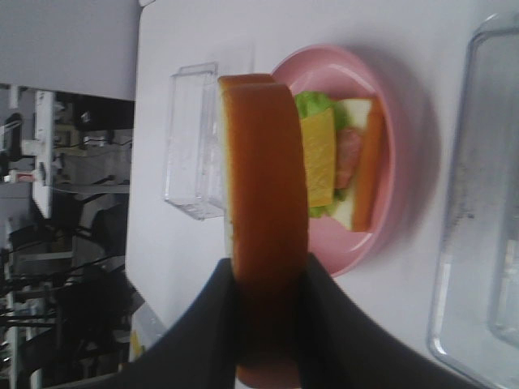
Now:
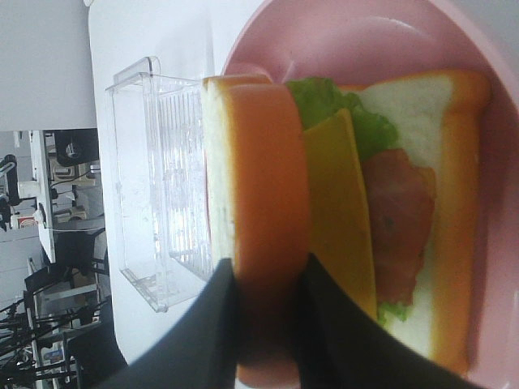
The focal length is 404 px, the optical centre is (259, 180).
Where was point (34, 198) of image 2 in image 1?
[33, 157]
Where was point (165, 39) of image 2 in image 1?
[218, 47]
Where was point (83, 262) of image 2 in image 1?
[70, 227]
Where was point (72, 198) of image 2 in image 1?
[58, 166]
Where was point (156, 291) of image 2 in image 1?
[194, 211]
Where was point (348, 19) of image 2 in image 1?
[337, 67]
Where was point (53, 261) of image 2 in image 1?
[48, 217]
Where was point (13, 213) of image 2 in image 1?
[11, 168]
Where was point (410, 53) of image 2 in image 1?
[361, 88]
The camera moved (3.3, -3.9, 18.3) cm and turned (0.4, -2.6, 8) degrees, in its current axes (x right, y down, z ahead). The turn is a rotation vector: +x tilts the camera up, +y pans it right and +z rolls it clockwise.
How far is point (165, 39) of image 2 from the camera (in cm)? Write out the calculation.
Same point in image 1: (218, 47)
Lens distortion: small
Without the rotation = (218, 47) rotated by (-0.4, 2.6, -8) degrees = (219, 56)
Shift in x = 219 - 165 = 54 px
Pixels from centre = 219 - 259 = -40 px
Depth = (focal length × move right - pixels from centre × move ahead) / shift = (404 × 3.3 - (-40) × 18.3) / 54 = (1333.2 - (-732)) / 54 = 2065.2 / 54 = 38.2 cm
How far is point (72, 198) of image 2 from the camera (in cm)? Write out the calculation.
Same point in image 1: (58, 166)
Lens distortion: small
Without the rotation = (58, 166) rotated by (-0.4, 2.6, -8) degrees = (81, 195)
Shift in x = 81 - 72 = 9 px, too small to triangulate
Depth by eye ≈ 458.1 cm
